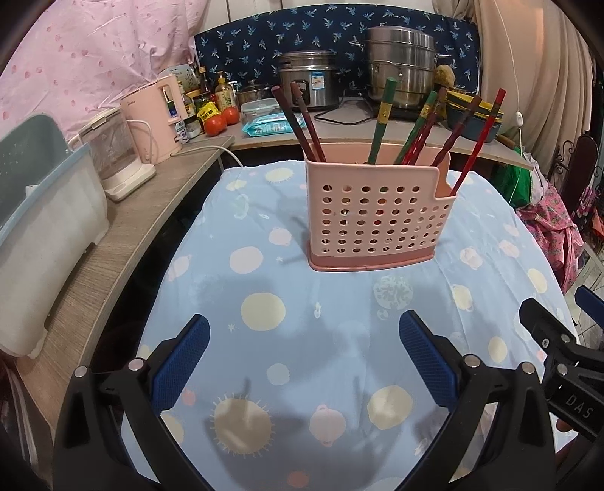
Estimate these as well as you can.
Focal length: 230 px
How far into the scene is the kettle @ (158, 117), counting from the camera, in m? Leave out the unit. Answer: 0.491
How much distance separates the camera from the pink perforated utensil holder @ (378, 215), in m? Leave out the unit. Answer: 0.241
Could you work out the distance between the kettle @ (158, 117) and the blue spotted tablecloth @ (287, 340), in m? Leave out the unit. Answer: 0.656
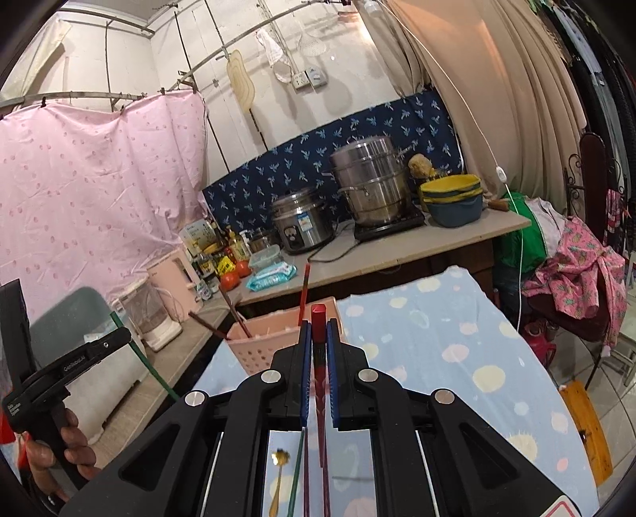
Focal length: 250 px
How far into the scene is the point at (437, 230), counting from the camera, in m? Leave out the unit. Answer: 0.793
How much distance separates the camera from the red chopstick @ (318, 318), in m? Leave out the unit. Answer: 0.114
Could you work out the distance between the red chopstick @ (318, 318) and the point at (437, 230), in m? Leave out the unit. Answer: 0.811
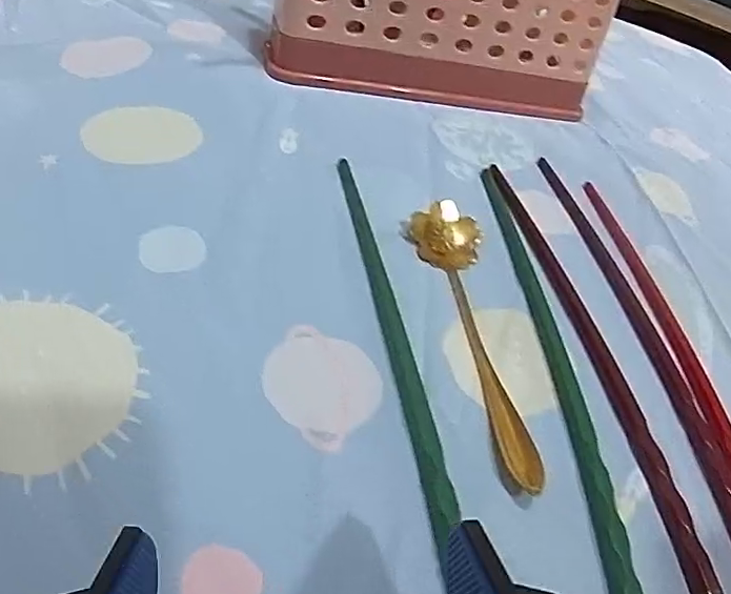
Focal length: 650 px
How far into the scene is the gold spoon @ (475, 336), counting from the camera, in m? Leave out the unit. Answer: 0.211
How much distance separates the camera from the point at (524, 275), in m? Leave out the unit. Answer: 0.236
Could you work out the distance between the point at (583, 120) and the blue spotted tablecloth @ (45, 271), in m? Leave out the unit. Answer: 0.304
